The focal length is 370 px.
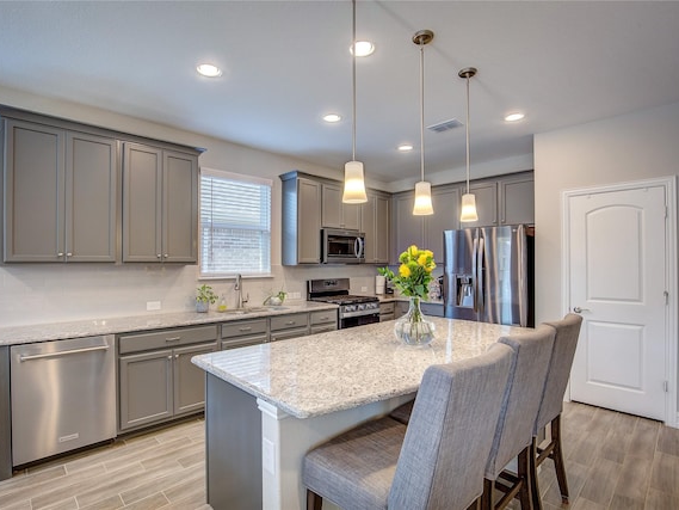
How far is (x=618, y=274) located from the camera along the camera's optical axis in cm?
346

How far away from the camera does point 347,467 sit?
4.51ft

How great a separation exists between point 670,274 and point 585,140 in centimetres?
140

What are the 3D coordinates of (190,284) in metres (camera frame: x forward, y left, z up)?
(3.71, 1.54, -0.31)

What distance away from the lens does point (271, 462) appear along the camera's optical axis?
4.76 feet

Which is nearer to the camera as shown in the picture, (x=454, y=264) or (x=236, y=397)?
(x=236, y=397)

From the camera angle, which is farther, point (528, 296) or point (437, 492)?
point (528, 296)

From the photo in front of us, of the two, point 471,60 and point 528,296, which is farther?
point 528,296

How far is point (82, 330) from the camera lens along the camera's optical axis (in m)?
2.67

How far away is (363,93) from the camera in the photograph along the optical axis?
293 cm

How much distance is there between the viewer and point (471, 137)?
13.1 feet

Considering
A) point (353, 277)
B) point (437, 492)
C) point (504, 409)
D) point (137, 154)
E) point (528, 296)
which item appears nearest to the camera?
point (437, 492)

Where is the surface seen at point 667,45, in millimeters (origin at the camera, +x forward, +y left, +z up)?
(2329, -2026, 1292)

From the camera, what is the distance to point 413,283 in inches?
85.6

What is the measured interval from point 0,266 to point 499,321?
14.7 ft

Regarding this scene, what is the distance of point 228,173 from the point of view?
4036 millimetres

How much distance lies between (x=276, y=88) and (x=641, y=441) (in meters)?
3.94

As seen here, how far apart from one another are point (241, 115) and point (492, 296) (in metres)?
3.16

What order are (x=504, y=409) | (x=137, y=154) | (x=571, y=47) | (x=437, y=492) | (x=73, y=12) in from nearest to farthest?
(x=437, y=492) → (x=504, y=409) → (x=73, y=12) → (x=571, y=47) → (x=137, y=154)

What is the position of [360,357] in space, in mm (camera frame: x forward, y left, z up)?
(1917, -110, -537)

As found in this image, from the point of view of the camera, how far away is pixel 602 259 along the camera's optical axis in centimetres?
354

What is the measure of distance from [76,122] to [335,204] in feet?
9.45

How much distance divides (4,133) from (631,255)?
515 centimetres
